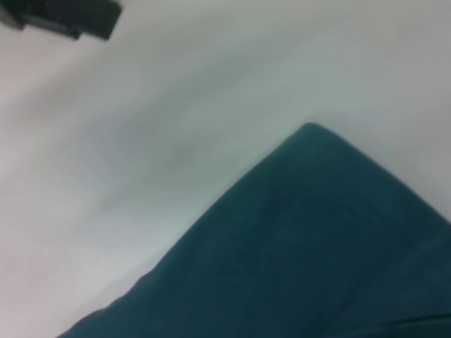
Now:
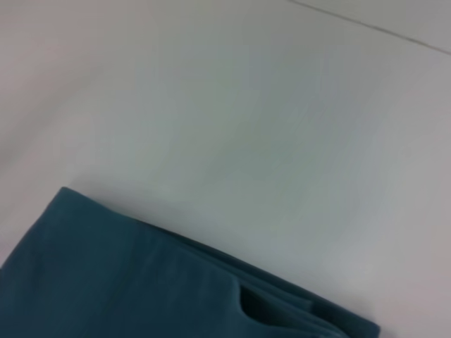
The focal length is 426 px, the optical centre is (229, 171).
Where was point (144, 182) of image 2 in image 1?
[404, 142]
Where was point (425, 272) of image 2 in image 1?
out of view
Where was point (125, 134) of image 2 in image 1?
[386, 78]
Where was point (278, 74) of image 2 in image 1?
out of view
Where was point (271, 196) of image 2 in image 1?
out of view
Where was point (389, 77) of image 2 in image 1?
out of view
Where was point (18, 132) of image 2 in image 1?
[255, 44]
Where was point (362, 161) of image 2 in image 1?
out of view
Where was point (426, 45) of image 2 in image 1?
out of view
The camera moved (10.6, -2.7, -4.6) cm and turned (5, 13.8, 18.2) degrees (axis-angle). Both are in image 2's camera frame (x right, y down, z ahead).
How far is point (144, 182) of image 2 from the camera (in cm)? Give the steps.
Match in image 1: (404, 142)
Lens distortion: small
Corrected for the turn = (404, 142) rotated by (-5, -13.8, -18.2) degrees = (283, 145)
Shift in x = 283 − 144 = 139 px
Pixels from centre = 283 − 229 = 54 px
Depth = (focal length × move right − pixels from centre × move ahead) / shift = (426 × 10.6 − 54 × (-4.6)) / 139 = (4515.6 − (-248.4)) / 139 = 4764 / 139 = 34.3 cm
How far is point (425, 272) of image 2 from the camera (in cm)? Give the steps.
Match in image 1: out of view, so can't triangulate
Depth ≈ 27.1 cm
